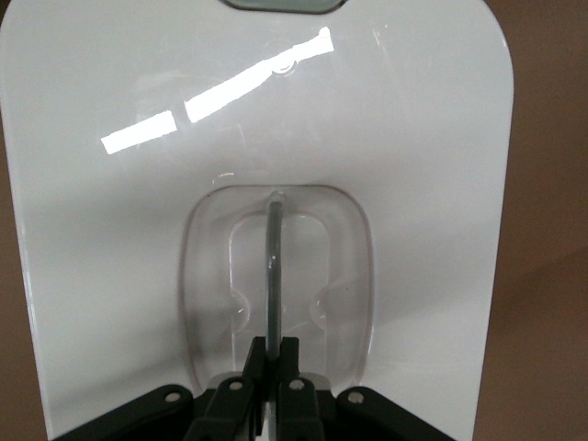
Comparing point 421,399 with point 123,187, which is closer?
point 123,187

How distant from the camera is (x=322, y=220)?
0.206 m

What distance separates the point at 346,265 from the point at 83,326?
154mm

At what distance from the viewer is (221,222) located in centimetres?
20.0

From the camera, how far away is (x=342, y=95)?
0.613 feet

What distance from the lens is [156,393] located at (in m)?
0.111

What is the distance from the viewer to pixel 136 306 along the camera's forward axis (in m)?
0.202

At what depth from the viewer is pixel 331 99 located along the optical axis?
18.7cm

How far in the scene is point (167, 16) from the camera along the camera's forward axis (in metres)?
0.176

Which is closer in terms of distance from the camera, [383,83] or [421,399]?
[383,83]

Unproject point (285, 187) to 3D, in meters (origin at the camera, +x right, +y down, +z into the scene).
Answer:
(-0.007, -0.021, 0.201)

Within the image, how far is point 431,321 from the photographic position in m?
0.221

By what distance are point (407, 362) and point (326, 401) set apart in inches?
5.18

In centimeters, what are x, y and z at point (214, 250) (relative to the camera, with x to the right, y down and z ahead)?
(-4.7, 1.5, 20.3)

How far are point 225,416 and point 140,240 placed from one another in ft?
0.415

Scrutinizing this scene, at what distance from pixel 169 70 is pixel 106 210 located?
0.264ft

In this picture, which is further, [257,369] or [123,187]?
[123,187]
